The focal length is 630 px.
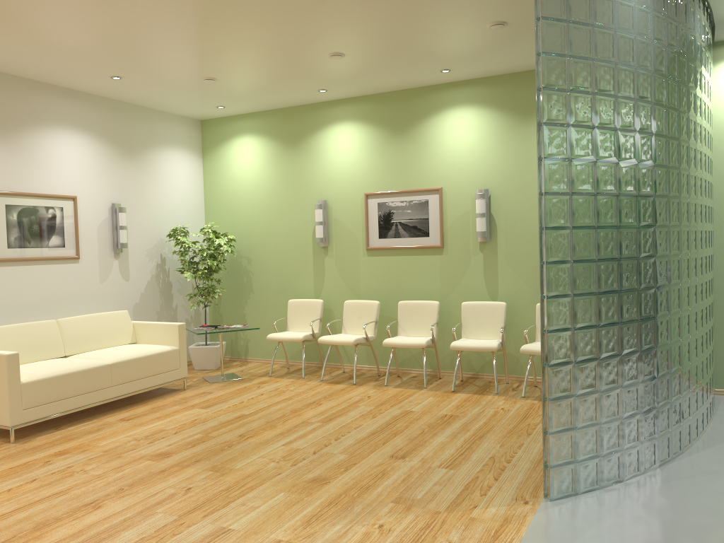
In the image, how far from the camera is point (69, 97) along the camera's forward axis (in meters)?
6.86

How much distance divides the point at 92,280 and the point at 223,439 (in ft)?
10.1

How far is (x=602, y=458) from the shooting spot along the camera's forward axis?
3.84m

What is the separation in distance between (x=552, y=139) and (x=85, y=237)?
5421mm

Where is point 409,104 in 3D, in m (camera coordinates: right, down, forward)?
(0.56, -1.95, 7.33)

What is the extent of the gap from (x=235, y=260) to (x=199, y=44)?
3590 millimetres

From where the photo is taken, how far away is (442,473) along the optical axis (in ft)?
13.7

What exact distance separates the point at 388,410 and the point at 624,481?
2.34m

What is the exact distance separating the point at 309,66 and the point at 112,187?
284cm

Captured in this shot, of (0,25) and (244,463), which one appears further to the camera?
(0,25)

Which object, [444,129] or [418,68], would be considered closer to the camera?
[418,68]

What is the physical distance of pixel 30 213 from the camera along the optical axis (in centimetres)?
643

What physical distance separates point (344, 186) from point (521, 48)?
273 centimetres

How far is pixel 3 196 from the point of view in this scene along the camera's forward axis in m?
6.18

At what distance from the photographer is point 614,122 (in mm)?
3837

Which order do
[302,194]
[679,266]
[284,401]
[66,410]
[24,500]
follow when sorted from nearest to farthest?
1. [24,500]
2. [679,266]
3. [66,410]
4. [284,401]
5. [302,194]

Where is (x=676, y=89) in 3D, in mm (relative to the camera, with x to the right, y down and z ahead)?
(2155, -1248, 4300)

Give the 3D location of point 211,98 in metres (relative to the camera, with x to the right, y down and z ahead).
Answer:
(-1.80, -2.07, 7.51)

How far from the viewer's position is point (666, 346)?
4221 millimetres

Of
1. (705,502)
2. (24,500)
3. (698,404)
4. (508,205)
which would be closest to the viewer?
(705,502)

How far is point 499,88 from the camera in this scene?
6.84 m

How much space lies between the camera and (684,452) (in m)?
4.45

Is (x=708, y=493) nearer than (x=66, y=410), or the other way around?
(x=708, y=493)
